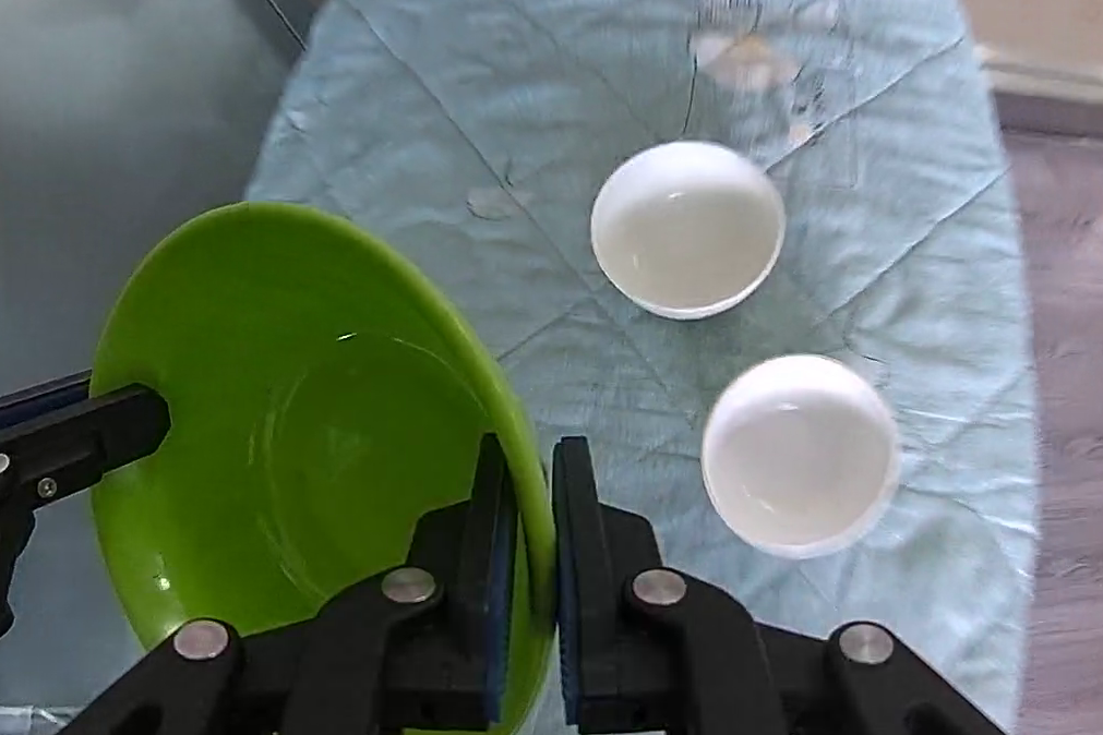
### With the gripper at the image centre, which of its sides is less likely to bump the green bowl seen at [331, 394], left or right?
right

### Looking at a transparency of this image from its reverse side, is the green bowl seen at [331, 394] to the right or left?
right

